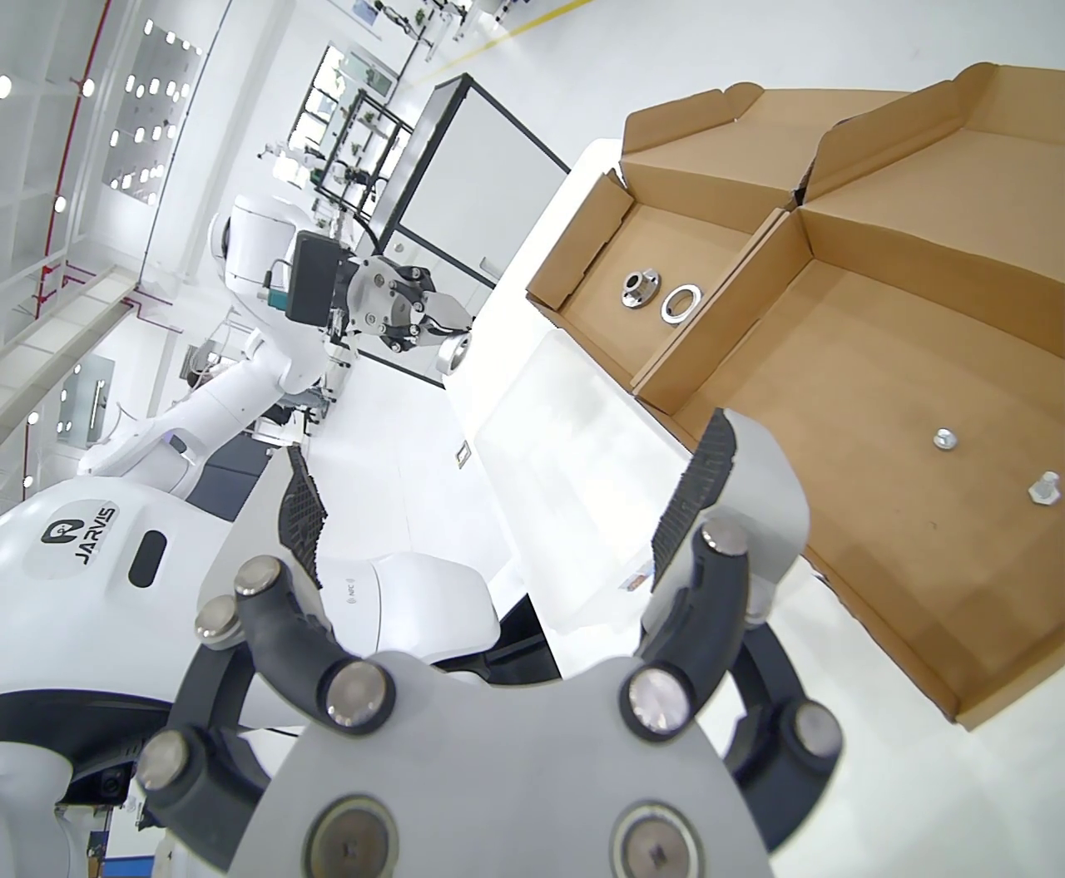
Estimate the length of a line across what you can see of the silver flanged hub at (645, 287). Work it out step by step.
Physical size ≈ 5.2 cm
Edge pixels: (621, 293), (660, 284)
Apparent size = √((660 − 621)² + (293 − 284)²) = 40 px
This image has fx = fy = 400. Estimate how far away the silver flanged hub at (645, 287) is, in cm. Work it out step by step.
Distance from the camera = focal length × physical size ÷ apparent size = 400 × 5.2 ÷ 40 = 52.0 cm
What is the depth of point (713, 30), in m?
1.595
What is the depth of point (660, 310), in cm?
49.5
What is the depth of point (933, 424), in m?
0.259
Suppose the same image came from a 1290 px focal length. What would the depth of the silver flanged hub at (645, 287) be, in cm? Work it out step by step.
Distance from the camera = focal length × physical size ÷ apparent size = 1290 × 5.2 ÷ 40 = 167.7 cm
